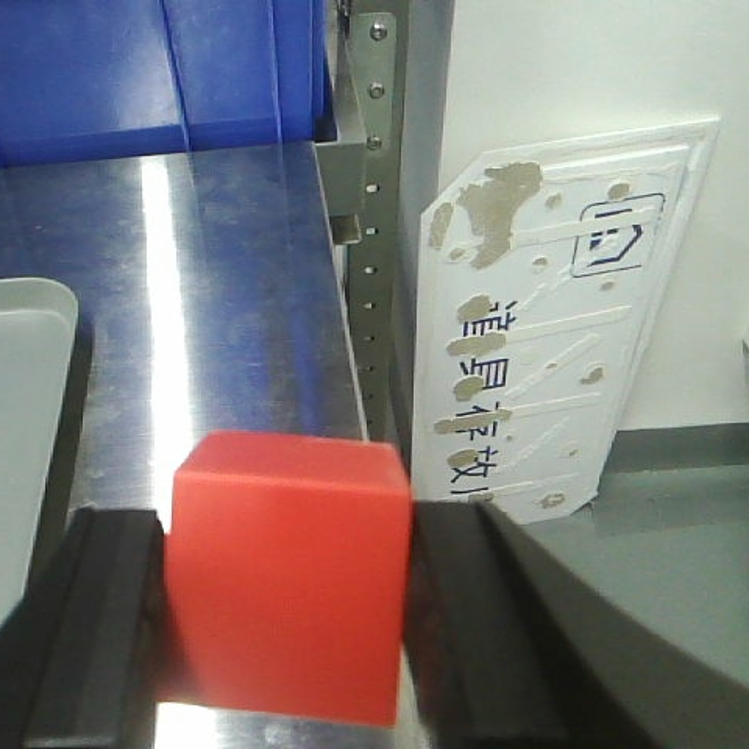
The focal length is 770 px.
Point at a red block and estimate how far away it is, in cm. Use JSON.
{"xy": [287, 550], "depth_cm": 9.6}
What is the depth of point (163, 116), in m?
0.515
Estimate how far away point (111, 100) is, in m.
0.505
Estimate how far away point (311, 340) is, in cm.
38.5
